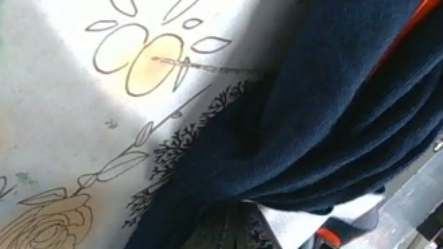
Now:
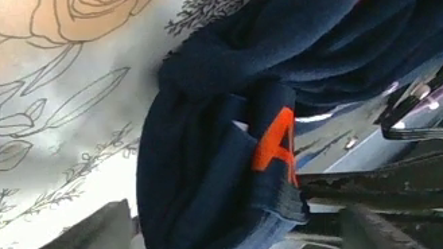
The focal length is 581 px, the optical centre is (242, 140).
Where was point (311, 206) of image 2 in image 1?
out of view
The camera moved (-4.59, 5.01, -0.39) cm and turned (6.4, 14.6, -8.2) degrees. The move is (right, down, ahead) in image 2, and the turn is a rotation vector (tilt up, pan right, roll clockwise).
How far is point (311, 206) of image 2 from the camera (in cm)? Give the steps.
In image 1: out of view, so can't triangulate
Estimated depth ≈ 17.4 cm
